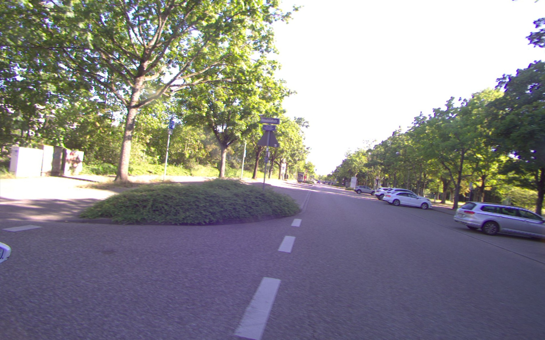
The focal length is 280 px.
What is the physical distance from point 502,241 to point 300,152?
114 feet

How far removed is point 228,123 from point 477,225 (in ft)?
51.8

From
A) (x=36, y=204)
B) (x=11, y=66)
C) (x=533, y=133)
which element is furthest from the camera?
(x=533, y=133)

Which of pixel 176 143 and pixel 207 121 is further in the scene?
pixel 176 143

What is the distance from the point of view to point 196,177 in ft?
70.3

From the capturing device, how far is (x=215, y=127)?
2378cm

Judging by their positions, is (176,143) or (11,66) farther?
(176,143)

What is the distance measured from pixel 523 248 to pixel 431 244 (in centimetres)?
503

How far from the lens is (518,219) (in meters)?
13.0

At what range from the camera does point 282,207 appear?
33.0 ft

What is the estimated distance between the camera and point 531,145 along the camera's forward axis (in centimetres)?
1495

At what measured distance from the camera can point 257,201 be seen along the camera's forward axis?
30.5 feet

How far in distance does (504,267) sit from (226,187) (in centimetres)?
804

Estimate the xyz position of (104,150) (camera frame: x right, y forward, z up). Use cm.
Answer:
(-861, 1423, 131)

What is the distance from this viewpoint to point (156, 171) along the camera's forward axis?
57.4ft

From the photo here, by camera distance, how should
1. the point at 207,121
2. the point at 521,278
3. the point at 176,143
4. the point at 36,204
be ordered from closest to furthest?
the point at 521,278 < the point at 36,204 < the point at 207,121 < the point at 176,143

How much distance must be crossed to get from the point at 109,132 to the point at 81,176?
12.2ft

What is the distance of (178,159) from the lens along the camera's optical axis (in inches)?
893

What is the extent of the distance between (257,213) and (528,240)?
13.5m

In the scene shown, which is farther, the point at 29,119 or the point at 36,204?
the point at 29,119

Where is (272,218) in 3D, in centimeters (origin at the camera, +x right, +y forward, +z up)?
(-5, 937, -132)

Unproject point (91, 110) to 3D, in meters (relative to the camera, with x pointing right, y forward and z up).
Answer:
(-7.59, 11.67, 2.70)

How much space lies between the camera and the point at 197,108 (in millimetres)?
19774
